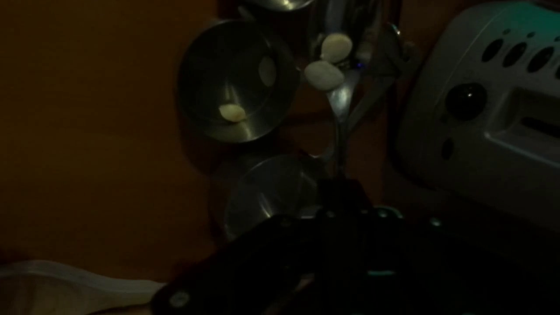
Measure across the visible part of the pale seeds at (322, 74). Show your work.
True size ≈ 1.5 cm
Edge pixels: (311, 63), (335, 87)
Apparent size = √((335 - 311)² + (87 - 63)²) = 34 px
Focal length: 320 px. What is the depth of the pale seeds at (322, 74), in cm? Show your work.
Distance = focal length × true size / apparent size = 320 × 1.5 / 34 = 14.1 cm
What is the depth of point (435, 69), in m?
0.24
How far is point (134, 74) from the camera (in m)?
0.20
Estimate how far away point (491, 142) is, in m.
0.21
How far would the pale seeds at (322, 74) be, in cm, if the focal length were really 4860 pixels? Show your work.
Distance = focal length × true size / apparent size = 4860 × 1.5 / 34 = 214.4 cm
